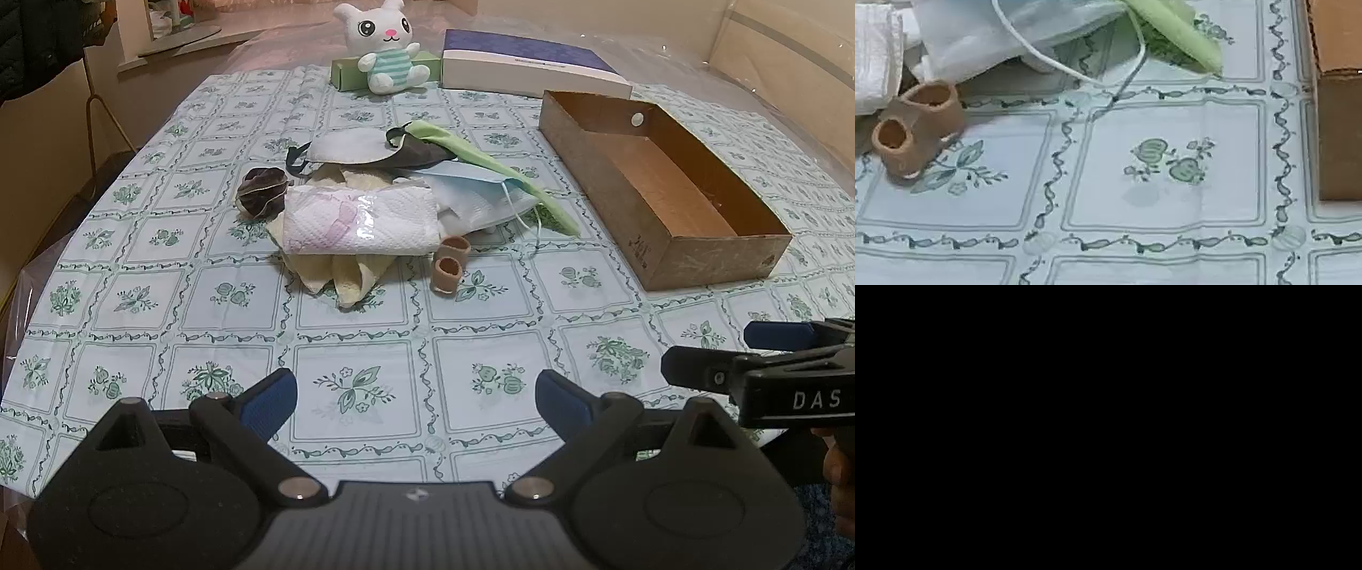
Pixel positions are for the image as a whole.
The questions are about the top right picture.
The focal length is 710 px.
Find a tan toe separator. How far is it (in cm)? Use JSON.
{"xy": [916, 124], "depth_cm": 32.0}
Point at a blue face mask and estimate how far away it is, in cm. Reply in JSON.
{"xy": [1025, 10], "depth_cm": 32.6}
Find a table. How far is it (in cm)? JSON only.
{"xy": [1148, 223], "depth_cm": 28.4}
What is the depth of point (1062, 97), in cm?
35.0
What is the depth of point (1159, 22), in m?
0.34
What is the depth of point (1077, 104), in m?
0.34
